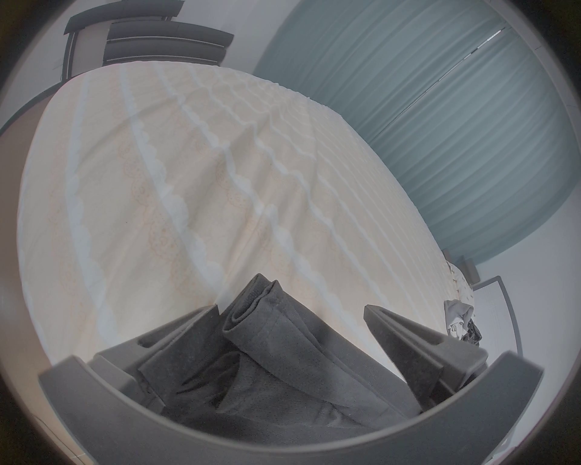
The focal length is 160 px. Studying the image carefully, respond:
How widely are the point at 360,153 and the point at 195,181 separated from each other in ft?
2.21

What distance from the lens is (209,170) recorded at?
0.14 m

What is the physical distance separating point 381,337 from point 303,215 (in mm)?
147

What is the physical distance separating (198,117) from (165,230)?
0.18m

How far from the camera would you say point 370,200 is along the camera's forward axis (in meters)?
0.36

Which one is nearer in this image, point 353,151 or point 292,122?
point 292,122

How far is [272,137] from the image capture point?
9.45 inches

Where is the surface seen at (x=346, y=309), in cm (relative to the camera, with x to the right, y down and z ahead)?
(6.2, 8.5, 15.8)

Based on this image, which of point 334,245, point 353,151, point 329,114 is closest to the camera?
point 334,245

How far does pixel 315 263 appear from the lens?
0.537ft

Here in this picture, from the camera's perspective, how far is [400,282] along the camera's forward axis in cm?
26.3

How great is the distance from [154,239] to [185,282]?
1.50 inches

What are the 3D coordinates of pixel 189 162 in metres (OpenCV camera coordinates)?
(-0.100, -0.070, 0.131)

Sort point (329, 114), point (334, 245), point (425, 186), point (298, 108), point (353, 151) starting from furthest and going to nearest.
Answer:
point (425, 186)
point (329, 114)
point (353, 151)
point (298, 108)
point (334, 245)

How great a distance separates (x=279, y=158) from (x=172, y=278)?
0.20 metres

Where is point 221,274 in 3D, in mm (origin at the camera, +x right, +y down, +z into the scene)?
(-51, 31, 108)

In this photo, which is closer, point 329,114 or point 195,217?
point 195,217

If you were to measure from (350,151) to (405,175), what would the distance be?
1124mm

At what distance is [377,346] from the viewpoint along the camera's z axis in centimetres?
15.6

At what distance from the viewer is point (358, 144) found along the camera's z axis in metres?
0.69

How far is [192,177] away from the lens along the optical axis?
125 mm

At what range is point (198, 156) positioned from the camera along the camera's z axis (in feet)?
0.46

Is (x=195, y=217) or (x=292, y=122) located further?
(x=292, y=122)
